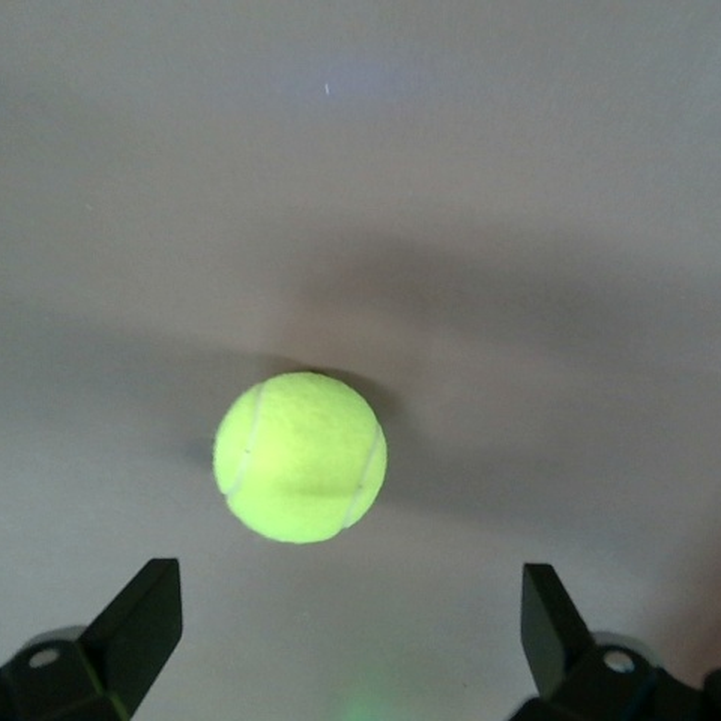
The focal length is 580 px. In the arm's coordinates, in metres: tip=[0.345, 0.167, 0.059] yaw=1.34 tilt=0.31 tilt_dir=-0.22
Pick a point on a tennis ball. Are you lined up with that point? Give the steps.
Tennis ball: pixel (301, 457)
Spot straight below the gripper: (360, 500)
Error right in the picture: about -0.018 m
Error up in the picture: about 0.020 m
Picture right, in the arm's axes = (cos(yaw), sin(yaw)) = (cos(1.34), sin(1.34)) = (0.229, 0.973)
Picture up, in the arm's axes = (-sin(yaw), cos(yaw)) = (-0.973, 0.229)
Move = error right * picture right + error up * picture up = -0.018 * (0.229, 0.973) + 0.020 * (-0.973, 0.229) = (-0.024, -0.013) m
Goal = tip + move = (0.345, 0.167) + (-0.024, -0.013) = (0.321, 0.154) m
Distance to move = sqrt((-0.024)^2 + (-0.013)^2) = 0.027 m
Lined up (within 0.02 m)? 0.027 >= 0.02, so no
